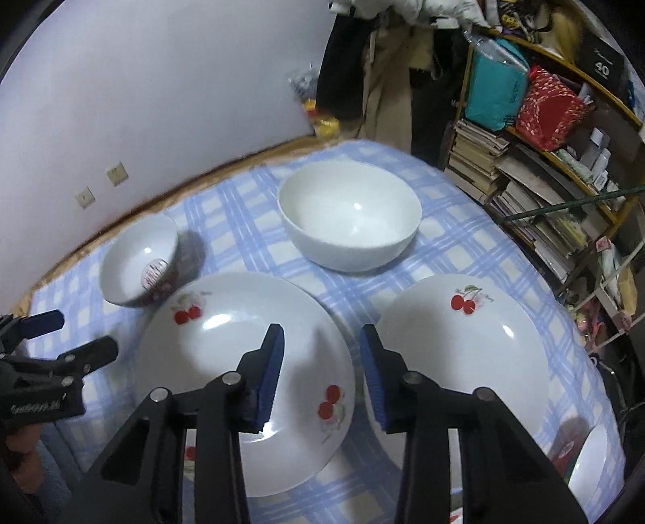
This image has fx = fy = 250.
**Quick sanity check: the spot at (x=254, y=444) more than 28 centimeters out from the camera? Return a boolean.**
false

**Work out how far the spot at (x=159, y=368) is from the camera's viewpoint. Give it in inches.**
7.0 inches

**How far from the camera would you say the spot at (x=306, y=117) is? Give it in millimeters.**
1037 millimeters

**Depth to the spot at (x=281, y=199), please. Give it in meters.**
0.219 meters

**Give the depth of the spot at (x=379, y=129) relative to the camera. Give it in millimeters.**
883 millimeters

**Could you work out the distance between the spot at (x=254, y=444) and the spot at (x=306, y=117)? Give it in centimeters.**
123.1 centimeters

